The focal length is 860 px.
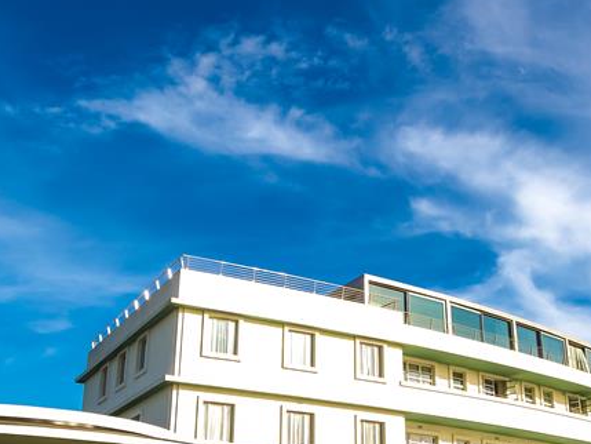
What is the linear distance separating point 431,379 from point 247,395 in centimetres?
863

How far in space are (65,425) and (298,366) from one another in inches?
397

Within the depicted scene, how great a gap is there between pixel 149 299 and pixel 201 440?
5.92 meters

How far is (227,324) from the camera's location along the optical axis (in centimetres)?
2857

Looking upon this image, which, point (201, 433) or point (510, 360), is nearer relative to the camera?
point (201, 433)

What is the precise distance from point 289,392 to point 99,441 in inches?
398

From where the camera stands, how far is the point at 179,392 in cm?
2679

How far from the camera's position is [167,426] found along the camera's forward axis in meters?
26.5

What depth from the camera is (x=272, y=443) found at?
27.7 m

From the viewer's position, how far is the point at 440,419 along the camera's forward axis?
1257 inches

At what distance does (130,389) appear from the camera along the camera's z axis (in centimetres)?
3009

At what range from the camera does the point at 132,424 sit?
2217cm

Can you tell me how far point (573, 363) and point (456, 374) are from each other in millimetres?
8599

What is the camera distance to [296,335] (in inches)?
1170

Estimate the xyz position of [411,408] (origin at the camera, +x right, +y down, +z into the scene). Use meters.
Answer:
(4.25, 6.88, 30.95)

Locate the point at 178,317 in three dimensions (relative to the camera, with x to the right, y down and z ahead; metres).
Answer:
(-3.64, 3.15, 27.84)

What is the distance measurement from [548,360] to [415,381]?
845cm

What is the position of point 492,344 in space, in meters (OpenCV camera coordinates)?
(8.26, 5.21, 35.30)

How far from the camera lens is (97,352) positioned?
34739 millimetres
